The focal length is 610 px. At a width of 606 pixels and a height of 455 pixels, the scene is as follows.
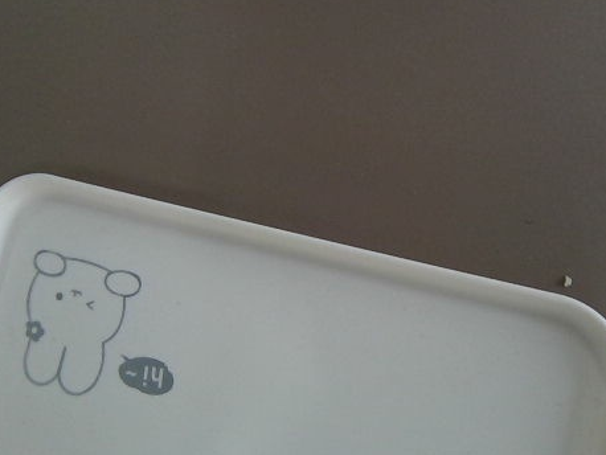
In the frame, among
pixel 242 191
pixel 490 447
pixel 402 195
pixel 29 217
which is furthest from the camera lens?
pixel 29 217

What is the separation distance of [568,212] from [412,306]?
77 mm

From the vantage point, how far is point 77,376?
0.30m

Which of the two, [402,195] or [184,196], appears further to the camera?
[184,196]

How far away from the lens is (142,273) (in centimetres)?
29.9

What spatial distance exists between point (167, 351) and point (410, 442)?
0.12 metres

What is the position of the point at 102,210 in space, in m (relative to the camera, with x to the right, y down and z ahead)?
(-0.097, -0.008, 0.308)

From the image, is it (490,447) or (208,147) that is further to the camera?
(208,147)

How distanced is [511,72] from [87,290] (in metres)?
0.22

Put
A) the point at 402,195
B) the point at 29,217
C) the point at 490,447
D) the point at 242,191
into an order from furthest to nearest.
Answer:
1. the point at 29,217
2. the point at 242,191
3. the point at 402,195
4. the point at 490,447

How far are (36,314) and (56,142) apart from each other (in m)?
0.09

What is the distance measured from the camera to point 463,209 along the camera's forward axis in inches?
10.31

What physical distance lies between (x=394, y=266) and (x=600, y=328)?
0.281 ft

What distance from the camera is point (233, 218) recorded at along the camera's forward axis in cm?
28.4

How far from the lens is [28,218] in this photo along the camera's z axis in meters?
0.32

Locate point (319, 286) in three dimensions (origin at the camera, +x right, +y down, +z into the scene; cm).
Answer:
(0.8, 2.6, 27.4)

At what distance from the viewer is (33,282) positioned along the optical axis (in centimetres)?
31.4

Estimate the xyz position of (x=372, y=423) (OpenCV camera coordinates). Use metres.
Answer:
(0.030, 0.084, 0.261)

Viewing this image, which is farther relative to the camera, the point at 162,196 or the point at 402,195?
the point at 162,196

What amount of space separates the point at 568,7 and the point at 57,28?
25.3 centimetres

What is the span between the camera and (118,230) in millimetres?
305

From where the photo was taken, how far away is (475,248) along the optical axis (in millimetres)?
259

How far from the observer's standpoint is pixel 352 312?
0.882 feet
